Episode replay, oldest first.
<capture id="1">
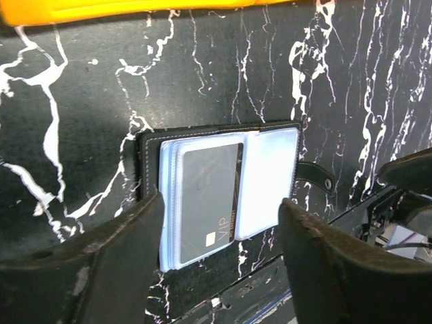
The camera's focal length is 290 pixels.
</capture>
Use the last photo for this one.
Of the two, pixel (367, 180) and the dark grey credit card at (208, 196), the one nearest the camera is the dark grey credit card at (208, 196).
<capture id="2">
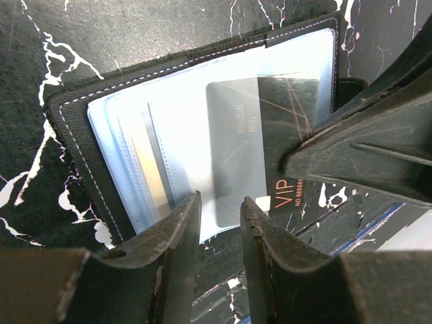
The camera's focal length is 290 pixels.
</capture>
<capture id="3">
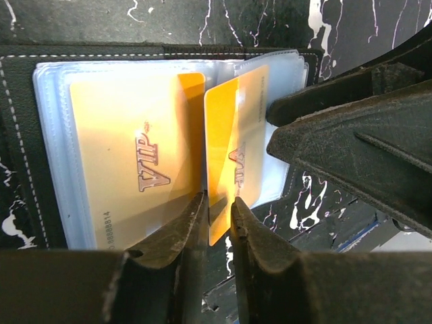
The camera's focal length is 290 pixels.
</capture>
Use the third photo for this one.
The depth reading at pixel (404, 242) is 45.3 cm.
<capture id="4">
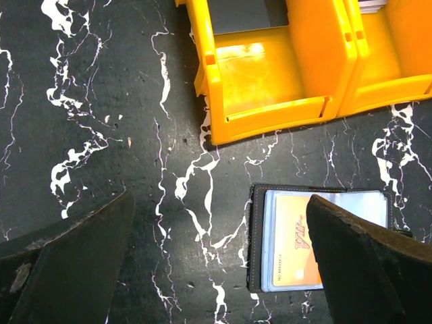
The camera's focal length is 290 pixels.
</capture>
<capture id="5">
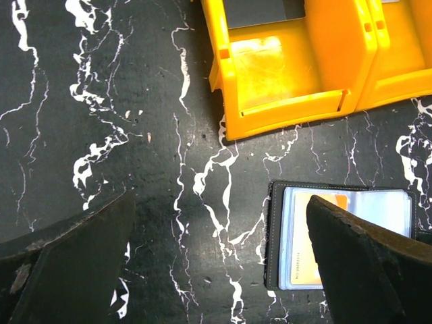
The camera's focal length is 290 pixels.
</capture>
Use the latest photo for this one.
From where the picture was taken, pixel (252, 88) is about 28.1 cm away.
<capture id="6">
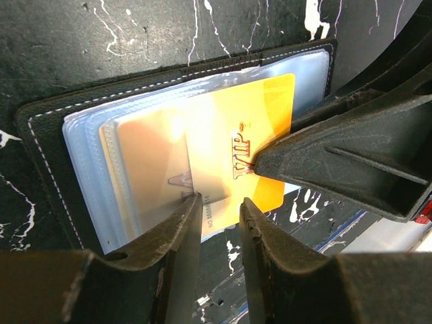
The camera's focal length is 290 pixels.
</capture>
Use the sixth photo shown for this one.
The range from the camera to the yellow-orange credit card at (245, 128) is 13.9 cm.
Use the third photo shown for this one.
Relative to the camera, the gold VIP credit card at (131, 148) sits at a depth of 12.1 cm.
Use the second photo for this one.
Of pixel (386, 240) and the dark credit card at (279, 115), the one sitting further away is pixel (386, 240).
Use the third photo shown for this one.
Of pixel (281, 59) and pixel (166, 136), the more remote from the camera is pixel (281, 59).
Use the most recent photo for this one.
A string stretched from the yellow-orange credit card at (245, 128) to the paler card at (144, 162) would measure 5.0 cm.
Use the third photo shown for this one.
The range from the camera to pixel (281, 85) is 15.8 cm.
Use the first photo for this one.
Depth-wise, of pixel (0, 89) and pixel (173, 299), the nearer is pixel (0, 89).
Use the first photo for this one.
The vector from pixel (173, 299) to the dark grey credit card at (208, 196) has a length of 9.7 cm.
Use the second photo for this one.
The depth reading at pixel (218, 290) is 22.0 cm.
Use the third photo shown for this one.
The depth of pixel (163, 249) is 7.8 cm.
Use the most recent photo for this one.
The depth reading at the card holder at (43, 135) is 9.9 cm.
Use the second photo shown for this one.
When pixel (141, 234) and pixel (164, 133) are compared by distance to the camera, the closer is pixel (141, 234).
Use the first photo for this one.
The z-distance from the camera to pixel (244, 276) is 29.2 cm.
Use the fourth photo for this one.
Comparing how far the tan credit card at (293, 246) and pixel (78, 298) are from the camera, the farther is the tan credit card at (293, 246).
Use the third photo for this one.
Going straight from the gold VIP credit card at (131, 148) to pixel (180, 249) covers 5.8 cm.
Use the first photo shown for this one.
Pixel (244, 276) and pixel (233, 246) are 5.0 cm apart.
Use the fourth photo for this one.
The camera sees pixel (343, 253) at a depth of 10.3 cm.
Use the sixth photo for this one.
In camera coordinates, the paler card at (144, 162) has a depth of 12.2 cm.
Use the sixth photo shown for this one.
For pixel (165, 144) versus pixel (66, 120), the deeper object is pixel (165, 144).
